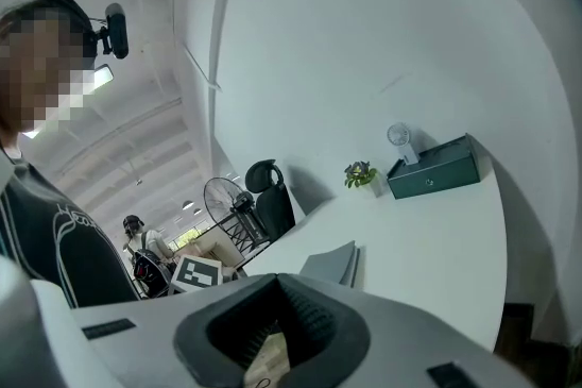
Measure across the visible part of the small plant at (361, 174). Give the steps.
True span ≈ 9.9 cm
Opposite edges: (346, 174), (375, 174)
Span in pixels = 375 - 346 = 29 px
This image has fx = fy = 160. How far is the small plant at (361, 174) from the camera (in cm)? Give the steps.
Depth = focal length * true span / span in pixels = 160 * 9.9 / 29 = 54.6 cm
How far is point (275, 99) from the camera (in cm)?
81.7
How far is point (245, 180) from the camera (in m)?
0.820
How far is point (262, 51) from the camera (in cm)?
67.9
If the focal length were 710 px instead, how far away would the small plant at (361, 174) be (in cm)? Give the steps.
Depth = focal length * true span / span in pixels = 710 * 9.9 / 29 = 242.4 cm
